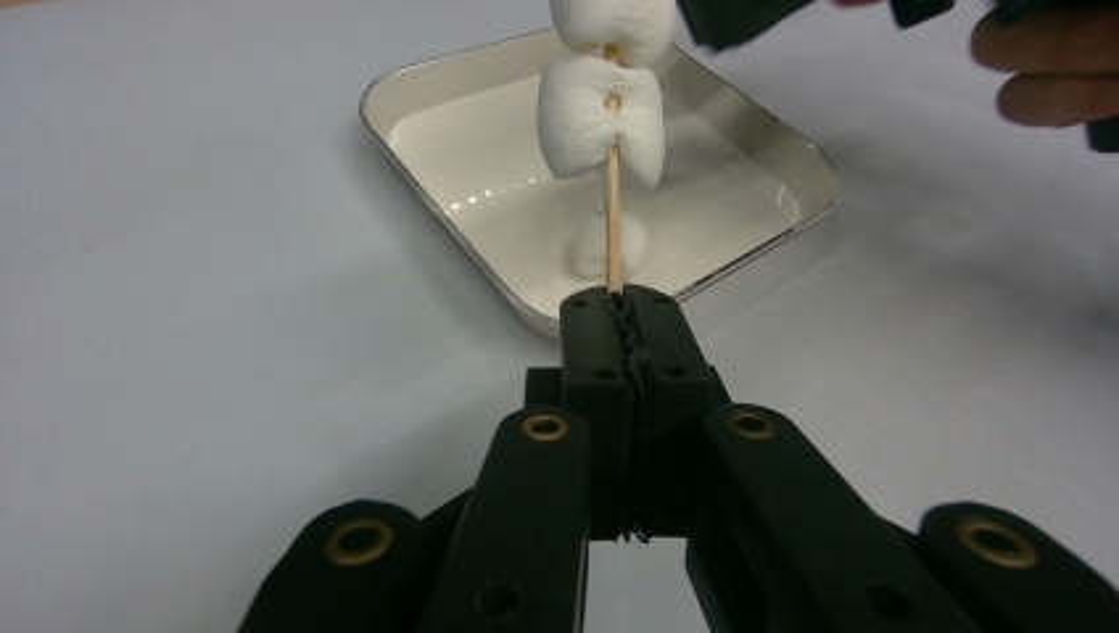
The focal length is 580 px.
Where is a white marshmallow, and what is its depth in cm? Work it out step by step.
Pixel: (581, 127)
Endpoints: (539, 122), (661, 122)
Size in the image = 661 - 539 = 122 px
Physical size ≈ 3.0 cm
Distance from the camera = focal length × physical size / size in the image = 580 × 3.0 / 122 = 14.3 cm
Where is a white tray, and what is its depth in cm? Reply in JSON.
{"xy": [748, 188], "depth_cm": 24.1}
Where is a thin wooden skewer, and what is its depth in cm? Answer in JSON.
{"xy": [610, 46], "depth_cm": 14.3}
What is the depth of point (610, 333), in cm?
9.4
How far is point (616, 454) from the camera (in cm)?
8.0
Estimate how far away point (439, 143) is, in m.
0.236
